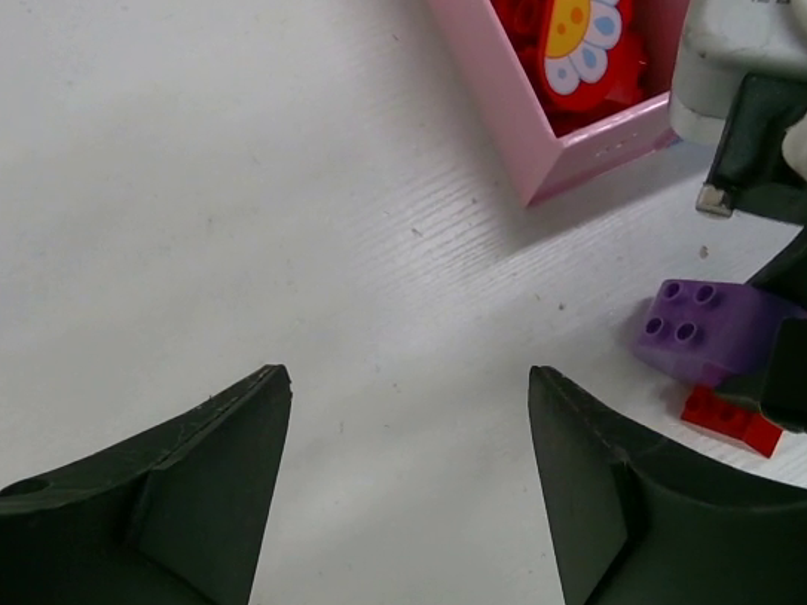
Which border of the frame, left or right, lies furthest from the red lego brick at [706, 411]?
Left.
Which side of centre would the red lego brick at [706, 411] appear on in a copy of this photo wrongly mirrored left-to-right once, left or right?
Left.
